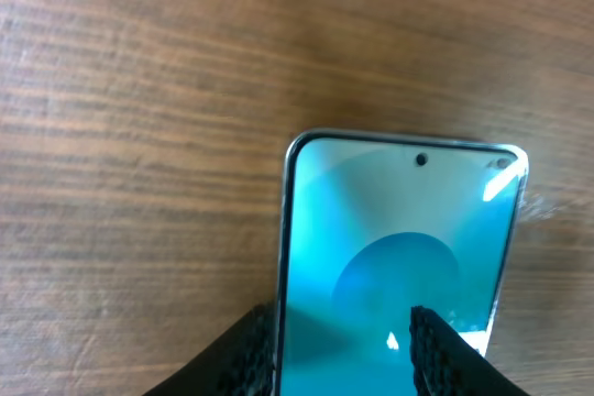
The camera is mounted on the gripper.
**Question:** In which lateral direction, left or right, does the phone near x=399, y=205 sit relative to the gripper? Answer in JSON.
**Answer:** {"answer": "right"}

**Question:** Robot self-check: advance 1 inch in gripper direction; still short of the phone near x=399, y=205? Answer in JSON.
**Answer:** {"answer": false}

